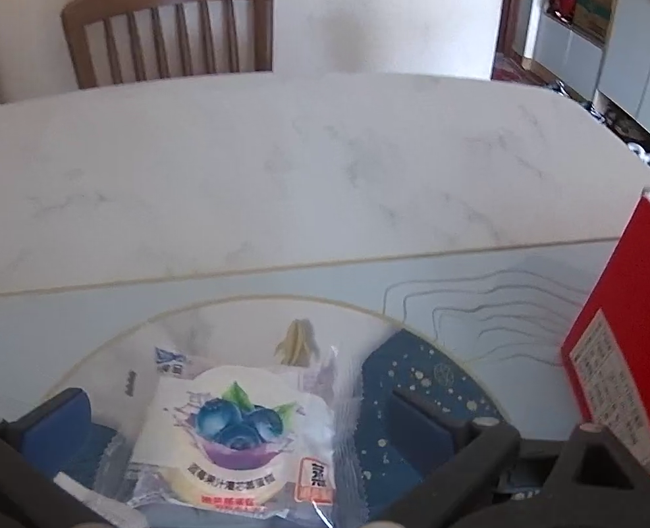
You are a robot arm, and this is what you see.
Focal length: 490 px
Seen from the camera, which is farther off, pixel (x=310, y=326) or the blueberry cake packet at (x=238, y=443)?
Answer: pixel (x=310, y=326)
In this picture, how far from the camera is pixel (x=235, y=347)?
Answer: 244mm
Is the camera more than 180mm away from pixel (x=263, y=242)? (yes/no)
Answer: yes
What's the distance between pixel (x=496, y=456) and pixel (x=263, y=242)?
Answer: 239mm
From where this photo was taken, how far away is pixel (x=496, y=456)?
Answer: 78mm
Pixel (x=512, y=125) and pixel (x=218, y=518): which one is nearer to the camera?
Answer: pixel (x=218, y=518)
Report the depth value at pixel (x=167, y=114).
Answer: 421mm
